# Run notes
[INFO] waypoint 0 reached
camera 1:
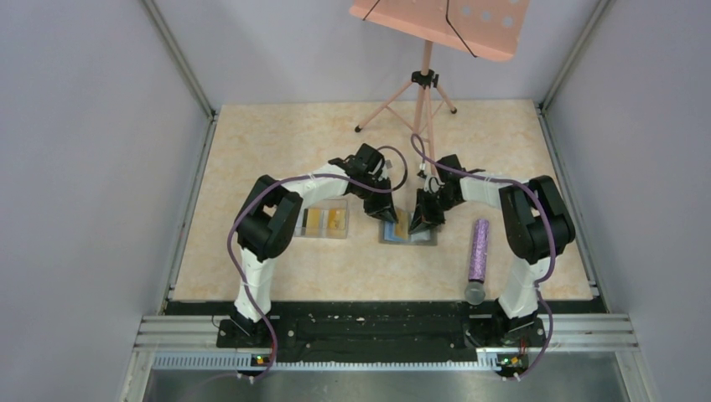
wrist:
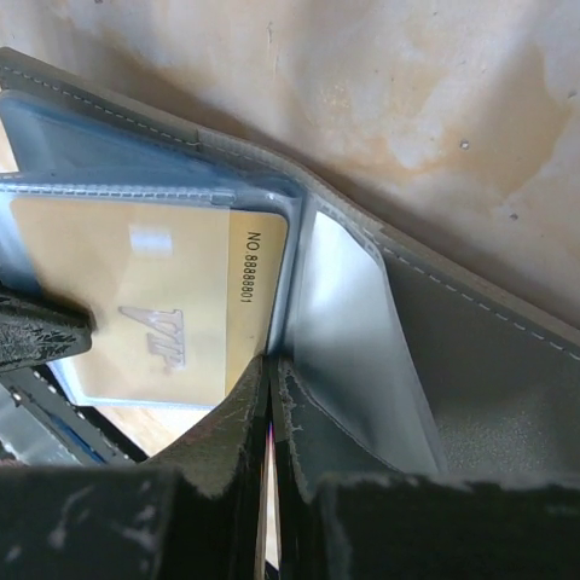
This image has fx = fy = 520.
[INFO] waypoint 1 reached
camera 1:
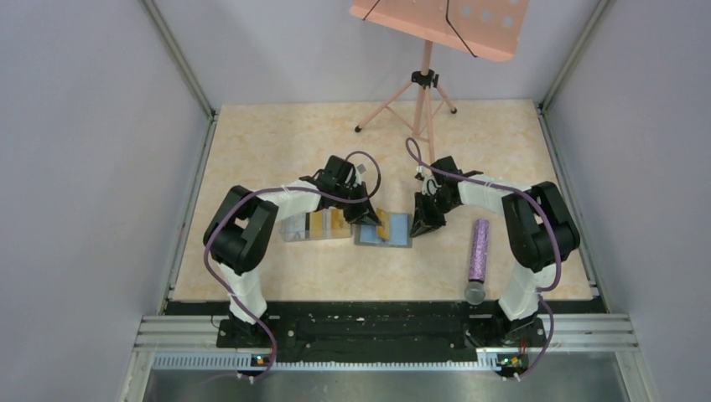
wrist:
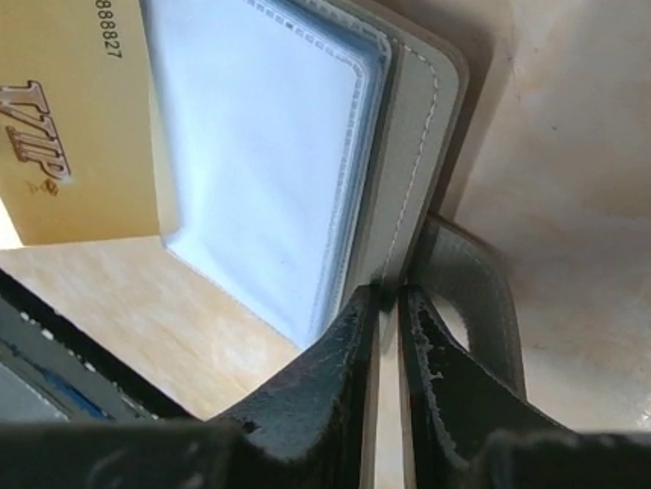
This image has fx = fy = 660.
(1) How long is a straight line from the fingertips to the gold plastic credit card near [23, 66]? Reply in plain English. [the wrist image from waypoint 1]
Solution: About 89 millimetres from the gold plastic credit card near [23, 66].
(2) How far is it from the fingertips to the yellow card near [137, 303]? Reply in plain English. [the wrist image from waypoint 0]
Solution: My estimate: 43 millimetres.
